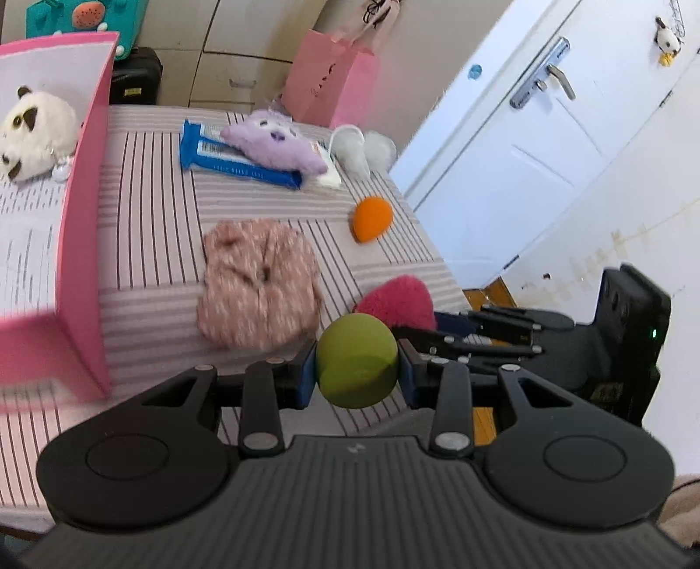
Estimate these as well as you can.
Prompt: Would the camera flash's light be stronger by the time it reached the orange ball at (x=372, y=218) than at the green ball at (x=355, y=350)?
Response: No.

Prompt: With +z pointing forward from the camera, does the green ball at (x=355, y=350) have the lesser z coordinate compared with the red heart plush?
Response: Yes.

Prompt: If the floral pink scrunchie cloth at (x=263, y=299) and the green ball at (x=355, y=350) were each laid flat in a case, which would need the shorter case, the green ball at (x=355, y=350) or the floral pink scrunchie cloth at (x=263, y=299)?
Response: The green ball.

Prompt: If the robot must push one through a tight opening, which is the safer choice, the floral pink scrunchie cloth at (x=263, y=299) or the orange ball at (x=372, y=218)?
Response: The orange ball.

